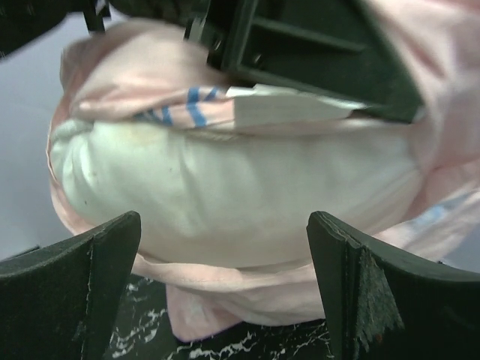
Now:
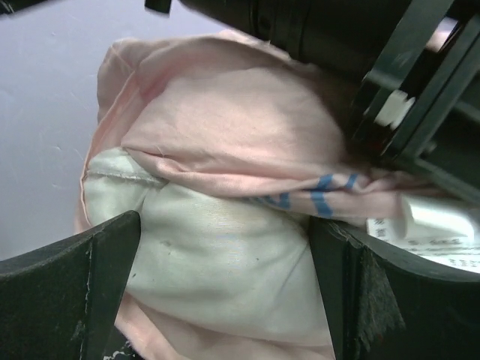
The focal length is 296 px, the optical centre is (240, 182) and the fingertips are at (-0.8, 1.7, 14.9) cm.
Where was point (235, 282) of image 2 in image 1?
[157, 191]
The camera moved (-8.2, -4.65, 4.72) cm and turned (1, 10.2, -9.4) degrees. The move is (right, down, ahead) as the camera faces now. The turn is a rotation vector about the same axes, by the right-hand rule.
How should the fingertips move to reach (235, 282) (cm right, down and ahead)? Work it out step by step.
In image 1: (157, 191)
Lens distortion: small
With the camera's turn undone = (157, 191) rotated by (-1, -10.2, 9.4) degrees = (96, 178)
Parallax in x = 96 - 235 = -139 px
Pixels from centre = 96 - 240 = -144 px
Depth = (focal length * move right - pixels from centre * move ahead) / parallax = (296 * (-8.2) - (-144) * 4.72) / (-139) = (-2427.2 - (-679.68)) / (-139) = -1747.52 / (-139) = 12.6 cm
Right of the camera = (x - centre x) * depth / focal length = (235 - 240) * 12.6 / 296 = -0.2 cm
Down from the camera = (y - centre y) * depth / focal length = (282 - 182) * 12.6 / 296 = 4.3 cm
From the fingertips = (right, down, depth) - fingertips = (-0.2, 4.3, 12.6) - (-0.8, 1.7, 14.9) = (0.6, 2.6, -2.3) cm
Between the fingers? maybe
